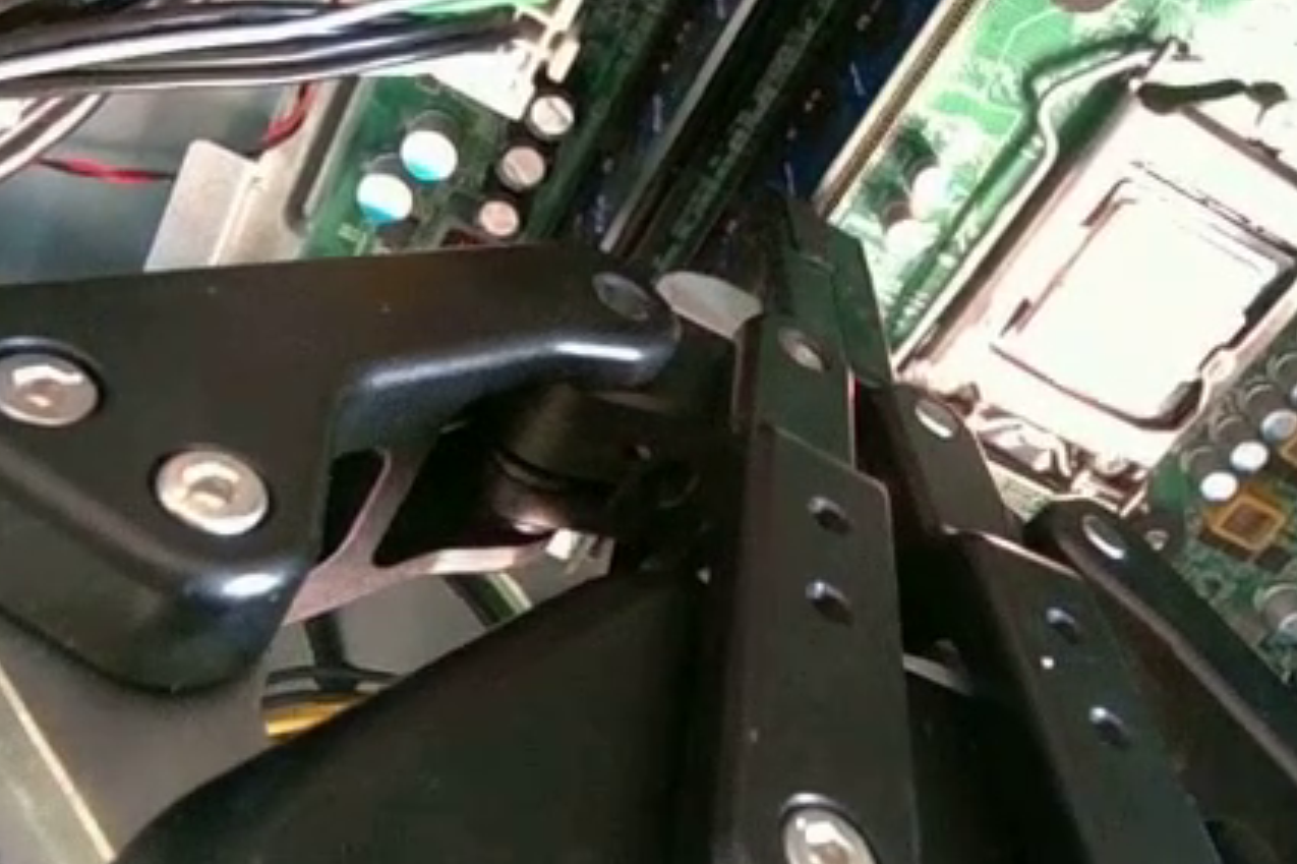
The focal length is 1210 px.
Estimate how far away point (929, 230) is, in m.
0.185
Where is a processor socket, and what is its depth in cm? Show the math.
Position in the image: (1139, 279)
Edge pixels: (1020, 416), (1255, 151)
Size in pixels = sqrt((1255 - 1020)^2 + (416 - 151)^2) = 354 px
True size ≈ 5.4 cm
Distance from the camera = focal length * true size / size in pixels = 1210 * 5.4 / 354 = 18.5 cm
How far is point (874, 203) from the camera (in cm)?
18.4
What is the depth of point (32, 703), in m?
0.068
